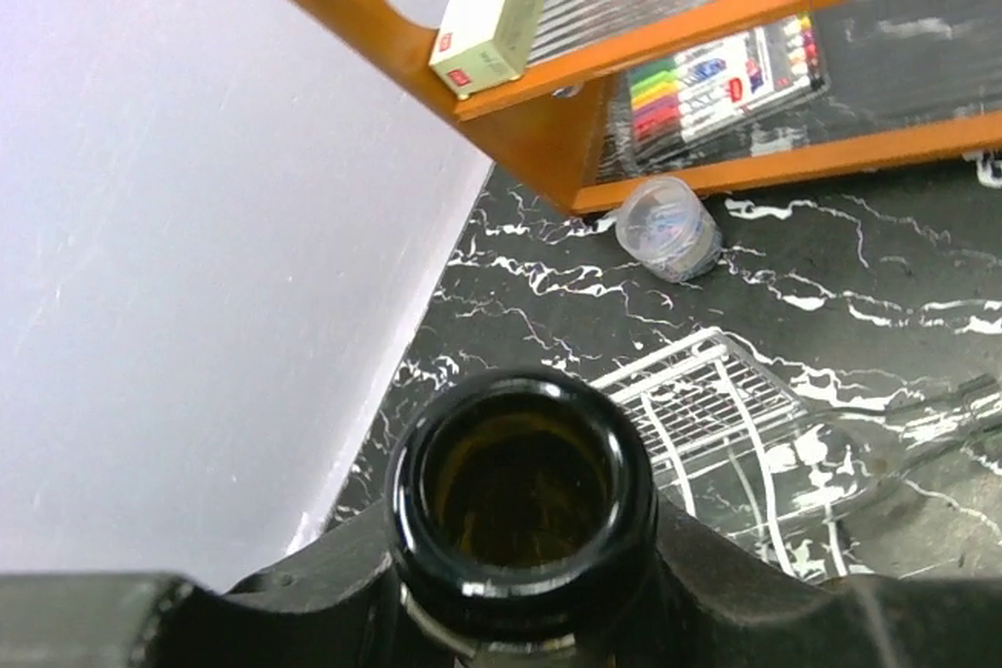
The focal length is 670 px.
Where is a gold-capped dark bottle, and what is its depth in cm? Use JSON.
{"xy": [520, 484], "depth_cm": 10.1}
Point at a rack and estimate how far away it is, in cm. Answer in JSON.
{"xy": [539, 131], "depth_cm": 51.1}
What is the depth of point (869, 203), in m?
0.416
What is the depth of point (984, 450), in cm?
33.9
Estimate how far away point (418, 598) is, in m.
0.079
